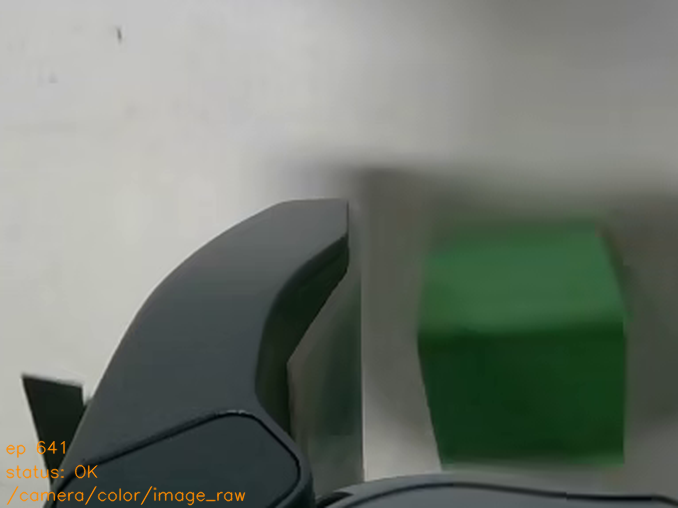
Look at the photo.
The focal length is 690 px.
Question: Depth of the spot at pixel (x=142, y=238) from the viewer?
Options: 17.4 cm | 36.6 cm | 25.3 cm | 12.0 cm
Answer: 17.4 cm

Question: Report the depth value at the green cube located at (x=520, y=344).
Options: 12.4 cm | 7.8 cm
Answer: 12.4 cm

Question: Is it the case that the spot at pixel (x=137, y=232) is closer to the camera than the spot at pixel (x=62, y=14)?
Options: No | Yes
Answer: No

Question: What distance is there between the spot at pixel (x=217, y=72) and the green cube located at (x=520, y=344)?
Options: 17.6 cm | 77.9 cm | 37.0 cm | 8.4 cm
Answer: 8.4 cm

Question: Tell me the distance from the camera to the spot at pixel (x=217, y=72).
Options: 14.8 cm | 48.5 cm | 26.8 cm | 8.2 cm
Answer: 14.8 cm

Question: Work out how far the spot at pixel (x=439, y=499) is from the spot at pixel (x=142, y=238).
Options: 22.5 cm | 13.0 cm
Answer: 13.0 cm

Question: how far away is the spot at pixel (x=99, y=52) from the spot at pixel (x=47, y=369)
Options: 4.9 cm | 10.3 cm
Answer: 10.3 cm

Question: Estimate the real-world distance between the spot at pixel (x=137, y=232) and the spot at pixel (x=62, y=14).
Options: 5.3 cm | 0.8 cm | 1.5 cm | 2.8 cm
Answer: 5.3 cm

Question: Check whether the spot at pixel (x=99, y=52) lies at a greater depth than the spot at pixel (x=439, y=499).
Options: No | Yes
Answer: Yes

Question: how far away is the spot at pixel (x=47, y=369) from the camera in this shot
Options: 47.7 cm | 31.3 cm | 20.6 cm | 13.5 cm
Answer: 20.6 cm

